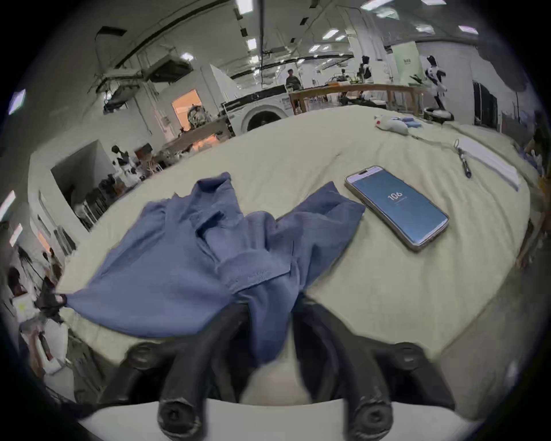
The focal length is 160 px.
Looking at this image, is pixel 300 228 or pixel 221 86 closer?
pixel 300 228

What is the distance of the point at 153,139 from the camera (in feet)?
14.786

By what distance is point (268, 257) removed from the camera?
12.1 cm

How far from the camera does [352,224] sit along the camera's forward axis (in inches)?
5.43

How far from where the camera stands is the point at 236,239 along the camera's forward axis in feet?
0.486

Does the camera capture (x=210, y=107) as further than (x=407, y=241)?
Yes

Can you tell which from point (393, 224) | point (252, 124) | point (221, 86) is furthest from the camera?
point (221, 86)

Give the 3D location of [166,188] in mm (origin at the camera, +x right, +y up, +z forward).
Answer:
(-443, 131, 561)

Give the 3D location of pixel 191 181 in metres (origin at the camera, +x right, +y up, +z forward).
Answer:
(-0.287, 0.135, 0.502)

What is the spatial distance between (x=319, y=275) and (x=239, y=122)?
159.2 cm

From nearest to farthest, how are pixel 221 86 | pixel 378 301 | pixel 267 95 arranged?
pixel 378 301 → pixel 267 95 → pixel 221 86

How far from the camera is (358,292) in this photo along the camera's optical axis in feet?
0.411

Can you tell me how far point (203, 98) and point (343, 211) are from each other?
22.651 ft

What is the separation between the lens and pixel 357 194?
0.707 feet

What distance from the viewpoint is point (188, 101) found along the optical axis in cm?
454.1

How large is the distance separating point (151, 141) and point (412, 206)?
7.138m

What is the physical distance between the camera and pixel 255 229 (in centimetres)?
14.7

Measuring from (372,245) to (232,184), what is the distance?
1.034 ft

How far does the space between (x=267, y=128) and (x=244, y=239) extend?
0.878 meters

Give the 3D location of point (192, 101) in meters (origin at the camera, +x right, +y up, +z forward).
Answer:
(-3.154, 4.517, 4.576)

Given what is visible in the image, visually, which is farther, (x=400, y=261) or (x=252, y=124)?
(x=252, y=124)

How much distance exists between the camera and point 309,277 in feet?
0.375

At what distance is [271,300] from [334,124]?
0.641 metres
